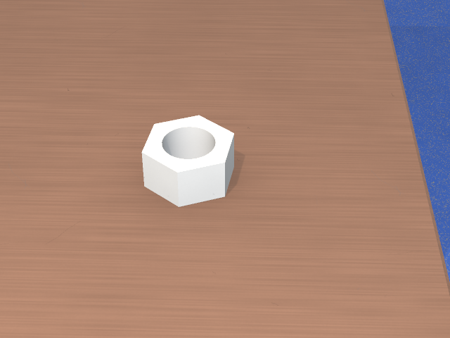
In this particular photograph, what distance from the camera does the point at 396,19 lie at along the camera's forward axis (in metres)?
2.145

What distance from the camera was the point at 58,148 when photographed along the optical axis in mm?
434

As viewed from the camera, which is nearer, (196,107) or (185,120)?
(185,120)

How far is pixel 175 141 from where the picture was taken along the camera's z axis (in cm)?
41.6

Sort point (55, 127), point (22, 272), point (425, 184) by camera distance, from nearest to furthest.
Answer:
point (22, 272)
point (425, 184)
point (55, 127)

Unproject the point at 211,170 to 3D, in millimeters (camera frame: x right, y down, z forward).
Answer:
(-6, 1, 392)

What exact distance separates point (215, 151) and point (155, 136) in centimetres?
3.0

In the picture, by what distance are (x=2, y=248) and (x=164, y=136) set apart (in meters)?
0.089

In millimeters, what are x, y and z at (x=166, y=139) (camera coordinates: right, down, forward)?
(-27, -14, 410)

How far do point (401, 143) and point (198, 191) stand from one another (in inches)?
4.31

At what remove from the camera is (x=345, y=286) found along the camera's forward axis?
36.1cm

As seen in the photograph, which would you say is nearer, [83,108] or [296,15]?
[83,108]

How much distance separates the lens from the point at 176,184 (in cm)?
39.1

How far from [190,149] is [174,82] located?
0.070m

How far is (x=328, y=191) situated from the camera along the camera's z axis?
40.8 cm

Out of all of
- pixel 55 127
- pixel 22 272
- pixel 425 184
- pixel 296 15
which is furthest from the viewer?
pixel 296 15

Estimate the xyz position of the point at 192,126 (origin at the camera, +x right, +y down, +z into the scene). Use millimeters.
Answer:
(-15, -20, 413)

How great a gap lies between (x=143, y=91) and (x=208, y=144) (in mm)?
75

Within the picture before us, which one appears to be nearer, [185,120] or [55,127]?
[185,120]

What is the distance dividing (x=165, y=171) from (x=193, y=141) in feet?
0.104

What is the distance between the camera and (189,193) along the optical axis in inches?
15.60

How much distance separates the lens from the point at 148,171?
1.319 feet

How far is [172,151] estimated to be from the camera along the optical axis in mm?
418
